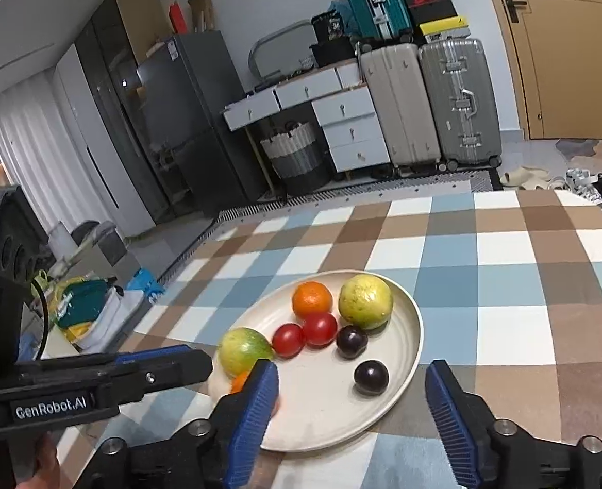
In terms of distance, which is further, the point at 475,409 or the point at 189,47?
the point at 189,47

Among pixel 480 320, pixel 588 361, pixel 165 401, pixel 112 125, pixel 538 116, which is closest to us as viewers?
pixel 588 361

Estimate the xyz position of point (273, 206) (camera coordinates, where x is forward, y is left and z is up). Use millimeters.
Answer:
(2077, 183, 251)

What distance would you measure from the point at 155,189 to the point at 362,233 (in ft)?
8.78

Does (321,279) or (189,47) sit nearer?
(321,279)

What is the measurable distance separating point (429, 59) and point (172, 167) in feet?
6.67

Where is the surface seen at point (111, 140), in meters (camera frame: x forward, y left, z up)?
(2.455, 1.786, 1.012)

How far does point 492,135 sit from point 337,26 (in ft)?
3.43

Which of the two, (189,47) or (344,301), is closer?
(344,301)

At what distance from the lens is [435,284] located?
270 millimetres

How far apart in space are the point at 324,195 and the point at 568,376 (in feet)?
6.07

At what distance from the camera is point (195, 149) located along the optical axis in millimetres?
2129

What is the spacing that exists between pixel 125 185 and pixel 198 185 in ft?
3.29

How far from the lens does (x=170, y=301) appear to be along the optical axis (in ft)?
1.51

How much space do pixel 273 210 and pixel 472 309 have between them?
5.984 ft

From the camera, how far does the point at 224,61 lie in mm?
1975

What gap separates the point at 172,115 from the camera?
6.592 feet

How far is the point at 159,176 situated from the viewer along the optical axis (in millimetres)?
2545

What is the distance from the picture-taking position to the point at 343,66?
157.1cm

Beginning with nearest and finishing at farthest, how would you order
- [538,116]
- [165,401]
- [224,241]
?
[165,401] → [224,241] → [538,116]

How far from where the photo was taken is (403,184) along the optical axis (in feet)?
5.63

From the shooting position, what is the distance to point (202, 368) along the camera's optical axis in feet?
0.52

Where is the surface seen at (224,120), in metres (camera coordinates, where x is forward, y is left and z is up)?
(2.010, 0.536, 0.850)
